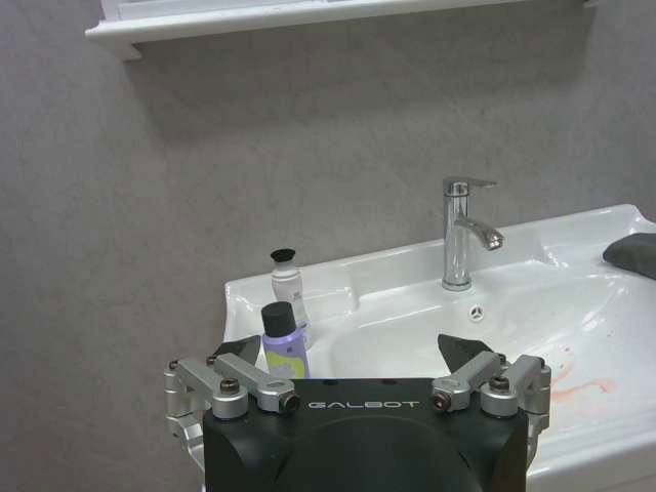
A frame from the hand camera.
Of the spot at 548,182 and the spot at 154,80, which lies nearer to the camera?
spot at 154,80
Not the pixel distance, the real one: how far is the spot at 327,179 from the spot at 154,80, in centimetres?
30.3
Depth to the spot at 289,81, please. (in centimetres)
63.0
